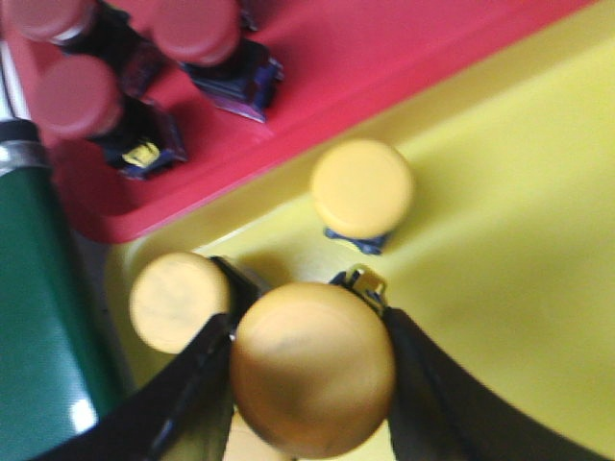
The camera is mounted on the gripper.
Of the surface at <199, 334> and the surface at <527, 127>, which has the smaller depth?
The surface at <199, 334>.
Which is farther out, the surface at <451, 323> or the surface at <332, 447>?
The surface at <451, 323>.
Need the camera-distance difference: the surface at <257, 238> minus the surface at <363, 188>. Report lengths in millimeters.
82 mm.
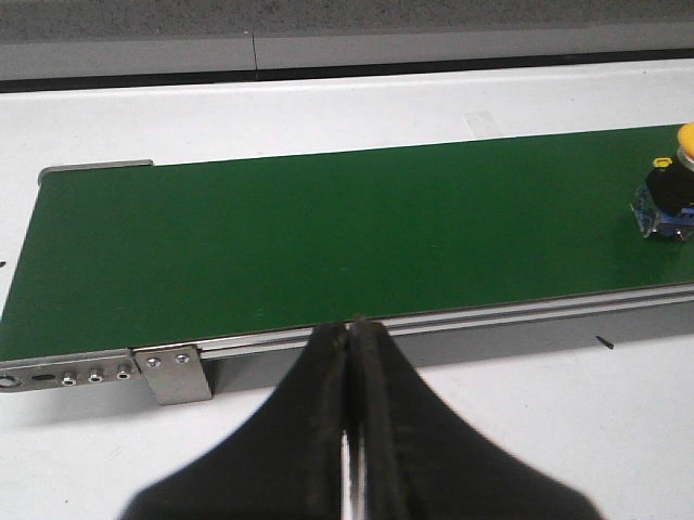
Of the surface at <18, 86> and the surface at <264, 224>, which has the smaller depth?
The surface at <264, 224>.
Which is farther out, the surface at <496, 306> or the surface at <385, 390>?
The surface at <496, 306>.
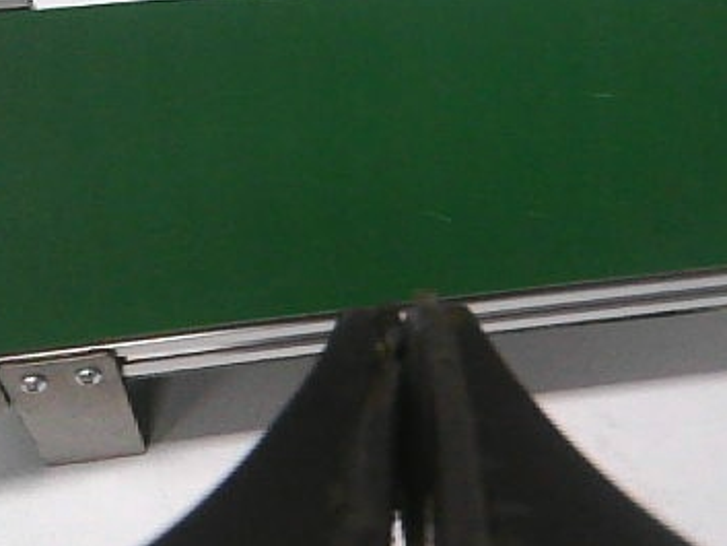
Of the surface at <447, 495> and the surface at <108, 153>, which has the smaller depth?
The surface at <447, 495>.
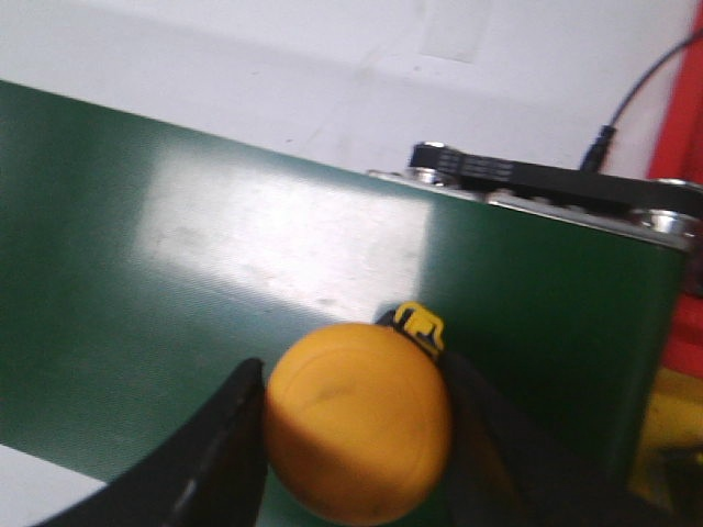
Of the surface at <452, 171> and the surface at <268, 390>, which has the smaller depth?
The surface at <268, 390>.
